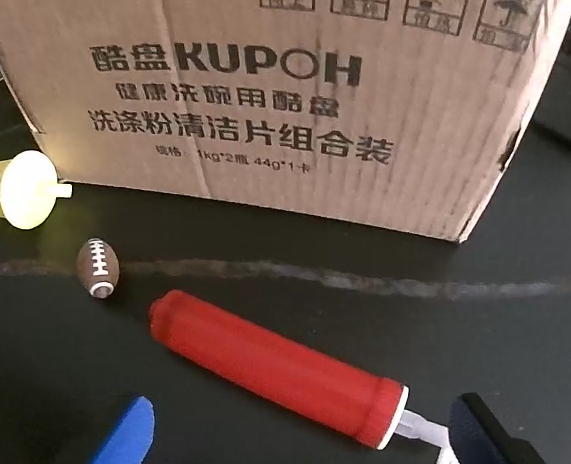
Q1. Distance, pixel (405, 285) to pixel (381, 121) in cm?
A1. 7.7 centimeters

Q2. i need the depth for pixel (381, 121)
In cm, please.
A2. 14.2 centimeters

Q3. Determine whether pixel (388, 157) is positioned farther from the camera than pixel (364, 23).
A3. yes

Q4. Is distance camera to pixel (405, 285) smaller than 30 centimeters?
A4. yes

